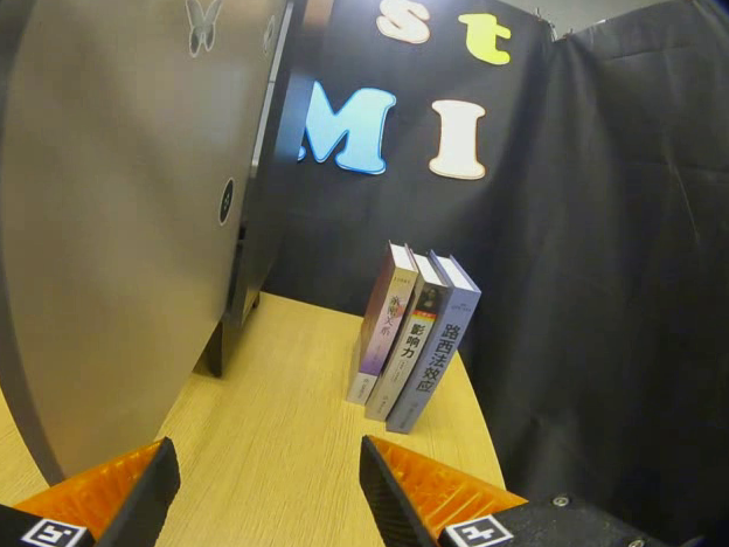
Has the spot at (453, 279) got more than 20 cm of space between it and the camera?
=> yes
How far does the camera sit from the spot at (403, 440) in cm?
=> 46.4 cm
The spot at (300, 316) is how far from the spot at (415, 136) in cm?
=> 61.1 cm
Who's closer to the camera, the spot at (77, 520) or the spot at (415, 136)?
=> the spot at (77, 520)
what is distance of the spot at (300, 316) to the camera
Use cm.
=> 69.8 cm
How far off is the spot at (543, 159) from the spot at (403, 440) in cm?
=> 91.0 cm
So how far away from us is the spot at (543, 159) in this picture in cm?
=> 95.2 cm
how far is it the spot at (77, 520) to the spot at (453, 279)
Use cm.
=> 41.3 cm
